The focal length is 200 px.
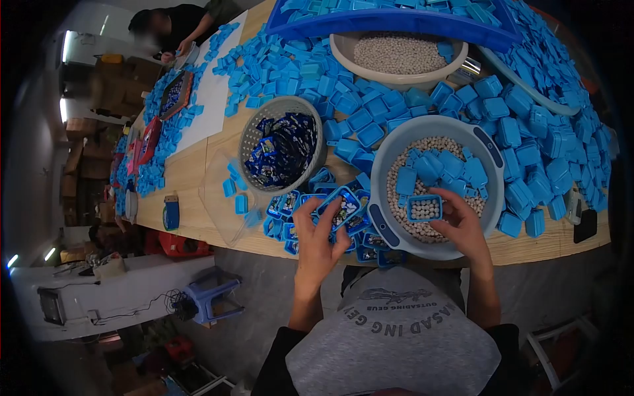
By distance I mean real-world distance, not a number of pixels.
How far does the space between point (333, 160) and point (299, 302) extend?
334 millimetres

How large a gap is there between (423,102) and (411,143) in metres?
0.095

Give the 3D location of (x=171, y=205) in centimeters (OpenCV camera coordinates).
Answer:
(-70.9, 0.2, 81.3)

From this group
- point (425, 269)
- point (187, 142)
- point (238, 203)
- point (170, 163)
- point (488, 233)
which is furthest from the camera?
point (170, 163)

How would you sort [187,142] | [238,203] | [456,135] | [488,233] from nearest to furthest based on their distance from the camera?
[488,233] → [456,135] → [238,203] → [187,142]

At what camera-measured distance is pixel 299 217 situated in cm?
27.2

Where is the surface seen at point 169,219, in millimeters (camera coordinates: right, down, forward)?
(-725, 68, 807)

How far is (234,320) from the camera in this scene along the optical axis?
1755 millimetres

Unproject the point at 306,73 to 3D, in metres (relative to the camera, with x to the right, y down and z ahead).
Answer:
(-0.026, -0.343, 0.447)

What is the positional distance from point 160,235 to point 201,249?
44.5 centimetres

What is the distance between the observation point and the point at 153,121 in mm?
1064

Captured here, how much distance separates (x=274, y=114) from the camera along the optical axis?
48.1 centimetres

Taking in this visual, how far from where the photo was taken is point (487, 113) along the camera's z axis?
0.257m

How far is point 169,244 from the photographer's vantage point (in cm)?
143.2

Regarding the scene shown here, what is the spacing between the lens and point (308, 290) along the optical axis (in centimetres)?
30.9

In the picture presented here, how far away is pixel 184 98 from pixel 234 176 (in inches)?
28.12

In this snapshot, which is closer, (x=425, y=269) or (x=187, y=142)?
(x=425, y=269)

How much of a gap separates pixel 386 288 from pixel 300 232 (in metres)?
0.161

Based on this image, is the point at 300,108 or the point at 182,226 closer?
the point at 300,108

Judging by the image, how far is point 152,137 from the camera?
36.35 inches

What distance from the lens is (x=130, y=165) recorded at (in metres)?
1.246

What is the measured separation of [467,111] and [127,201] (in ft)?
8.004

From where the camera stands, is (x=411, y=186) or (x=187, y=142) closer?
(x=411, y=186)
